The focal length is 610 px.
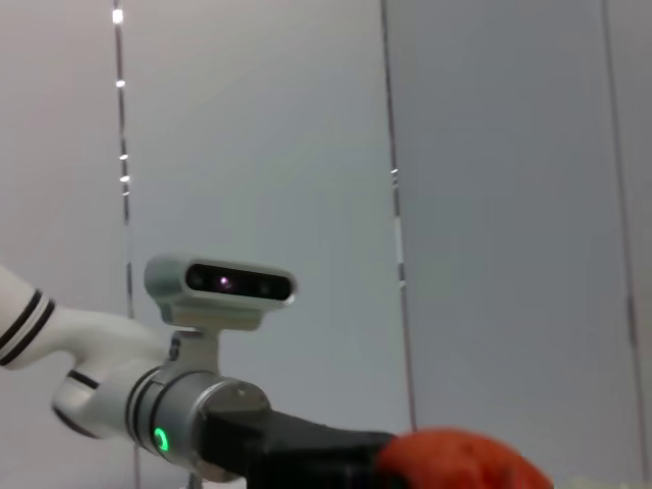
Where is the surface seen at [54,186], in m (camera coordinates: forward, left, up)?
(0.788, 0.352, 0.074)

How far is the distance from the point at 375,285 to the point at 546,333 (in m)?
0.30

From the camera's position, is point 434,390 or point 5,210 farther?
point 434,390

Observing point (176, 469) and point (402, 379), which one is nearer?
point (176, 469)

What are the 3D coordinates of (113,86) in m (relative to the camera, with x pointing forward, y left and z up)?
(0.823, 0.290, 0.211)

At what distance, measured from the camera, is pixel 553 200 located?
2.250 feet

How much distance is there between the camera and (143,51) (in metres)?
0.84

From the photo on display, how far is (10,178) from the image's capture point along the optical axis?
2.526 feet

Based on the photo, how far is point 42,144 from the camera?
787 mm

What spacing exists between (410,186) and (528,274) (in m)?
0.27

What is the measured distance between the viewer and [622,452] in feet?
2.03

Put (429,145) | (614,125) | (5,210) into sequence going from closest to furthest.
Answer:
(614,125)
(5,210)
(429,145)

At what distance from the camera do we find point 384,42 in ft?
3.20

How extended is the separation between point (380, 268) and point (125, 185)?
0.39 meters

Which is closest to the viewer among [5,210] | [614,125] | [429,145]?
[614,125]

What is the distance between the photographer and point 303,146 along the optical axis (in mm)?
915

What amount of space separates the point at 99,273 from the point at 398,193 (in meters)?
0.45

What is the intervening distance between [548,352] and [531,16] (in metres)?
0.38

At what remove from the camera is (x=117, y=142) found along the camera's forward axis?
0.82m

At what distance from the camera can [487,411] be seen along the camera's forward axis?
799 millimetres

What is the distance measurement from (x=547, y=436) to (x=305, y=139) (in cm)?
51.6

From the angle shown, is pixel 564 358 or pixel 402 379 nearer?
pixel 564 358

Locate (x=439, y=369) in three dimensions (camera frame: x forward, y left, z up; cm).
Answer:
(88.8, -15.3, -17.8)
